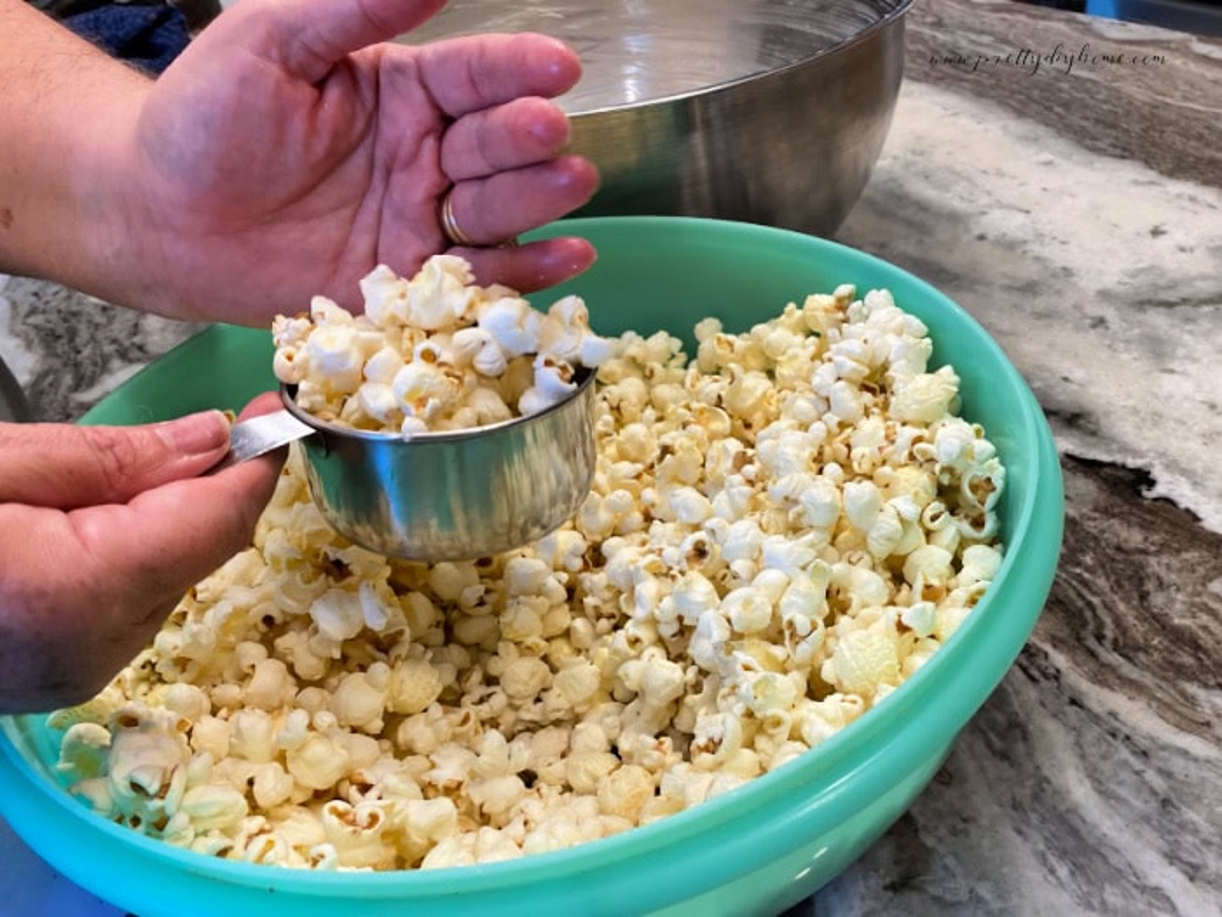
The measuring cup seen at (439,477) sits forty-four centimetres from the camera.
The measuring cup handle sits forty-three centimetres from the camera.
